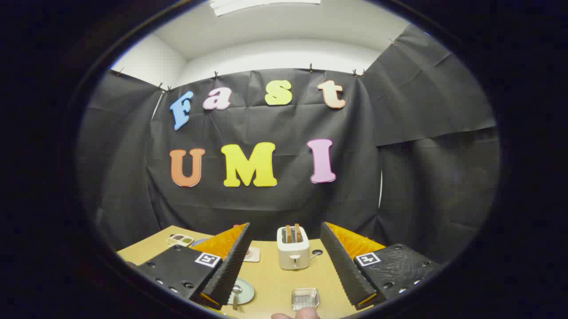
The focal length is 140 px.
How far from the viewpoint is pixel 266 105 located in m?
0.926

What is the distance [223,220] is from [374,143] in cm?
118.2

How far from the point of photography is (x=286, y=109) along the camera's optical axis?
0.923m

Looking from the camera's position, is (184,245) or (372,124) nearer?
(184,245)

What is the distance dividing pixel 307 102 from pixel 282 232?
3.094 ft

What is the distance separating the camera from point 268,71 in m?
0.956

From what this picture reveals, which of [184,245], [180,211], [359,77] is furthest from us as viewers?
[359,77]

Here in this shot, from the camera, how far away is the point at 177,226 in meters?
0.760

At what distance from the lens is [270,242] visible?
697 millimetres

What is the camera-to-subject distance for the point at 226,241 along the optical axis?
0.310 ft

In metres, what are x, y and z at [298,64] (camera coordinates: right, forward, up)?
(0.092, 0.980, 1.014)

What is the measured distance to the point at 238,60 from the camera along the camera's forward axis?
3.224 ft

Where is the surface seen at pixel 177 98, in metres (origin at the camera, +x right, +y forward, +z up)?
(-1.030, 0.878, 0.682)

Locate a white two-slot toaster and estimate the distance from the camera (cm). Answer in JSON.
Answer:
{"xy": [292, 251], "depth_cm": 41.8}

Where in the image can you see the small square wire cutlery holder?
(305,299)

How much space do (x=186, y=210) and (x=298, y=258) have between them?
0.875 m

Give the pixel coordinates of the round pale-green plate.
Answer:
(246, 293)

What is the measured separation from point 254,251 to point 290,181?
20.72 inches

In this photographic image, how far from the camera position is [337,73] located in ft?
3.076

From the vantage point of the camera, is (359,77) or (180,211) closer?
(180,211)
